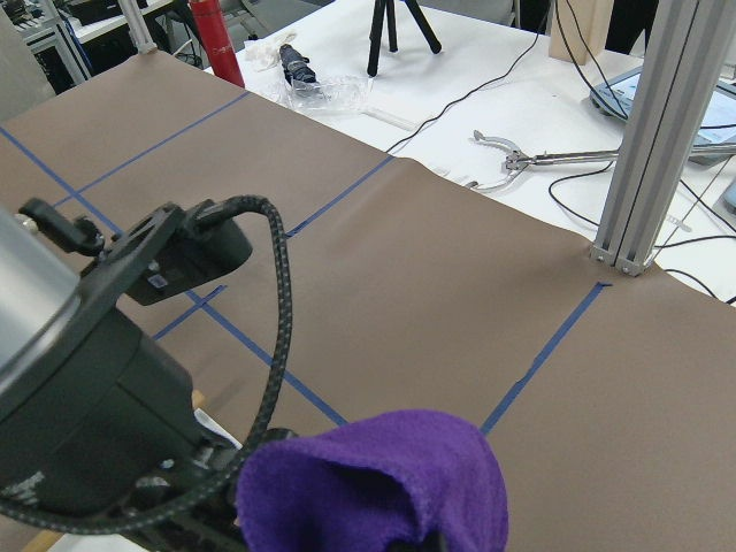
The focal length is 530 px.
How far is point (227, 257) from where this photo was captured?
241mm

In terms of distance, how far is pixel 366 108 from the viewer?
1191 mm

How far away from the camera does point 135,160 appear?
100.3 centimetres

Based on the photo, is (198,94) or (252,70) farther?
(252,70)

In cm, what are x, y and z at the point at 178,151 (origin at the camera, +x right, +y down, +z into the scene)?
(-36.0, -23.2, 100.4)

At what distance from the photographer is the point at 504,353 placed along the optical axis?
620mm

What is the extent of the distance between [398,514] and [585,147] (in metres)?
1.00

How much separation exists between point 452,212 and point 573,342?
0.885 ft

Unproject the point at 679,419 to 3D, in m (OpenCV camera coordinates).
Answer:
(0.317, 0.148, 0.543)

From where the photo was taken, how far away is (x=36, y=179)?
1.00m

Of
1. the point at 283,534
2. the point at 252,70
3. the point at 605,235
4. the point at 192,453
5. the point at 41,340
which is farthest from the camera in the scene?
the point at 252,70

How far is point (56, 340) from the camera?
0.18 metres

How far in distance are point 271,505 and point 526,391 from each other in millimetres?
481

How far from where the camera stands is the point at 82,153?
3.423ft

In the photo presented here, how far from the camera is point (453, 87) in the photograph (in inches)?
48.22

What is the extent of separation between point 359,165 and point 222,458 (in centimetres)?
73.7

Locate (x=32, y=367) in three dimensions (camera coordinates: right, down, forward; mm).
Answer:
(-111, 31, 174)

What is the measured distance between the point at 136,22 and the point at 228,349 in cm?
93.5

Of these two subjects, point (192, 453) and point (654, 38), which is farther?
point (654, 38)

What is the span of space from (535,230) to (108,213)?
69.6 centimetres

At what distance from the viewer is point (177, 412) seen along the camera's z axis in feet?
0.67

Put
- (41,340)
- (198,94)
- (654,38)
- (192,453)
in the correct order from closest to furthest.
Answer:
1. (41,340)
2. (192,453)
3. (654,38)
4. (198,94)
